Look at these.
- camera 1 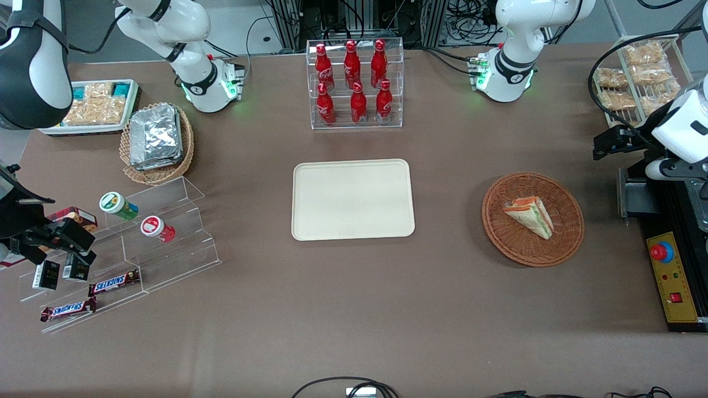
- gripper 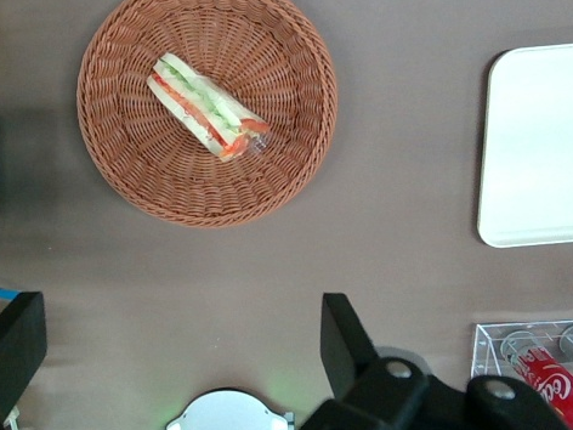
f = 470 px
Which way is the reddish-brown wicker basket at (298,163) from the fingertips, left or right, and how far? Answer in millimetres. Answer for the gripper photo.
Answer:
105 millimeters right
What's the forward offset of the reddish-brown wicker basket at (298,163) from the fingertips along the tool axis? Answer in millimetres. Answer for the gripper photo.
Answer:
400 millimeters
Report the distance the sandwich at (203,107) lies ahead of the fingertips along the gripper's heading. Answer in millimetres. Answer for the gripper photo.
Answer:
338 millimeters
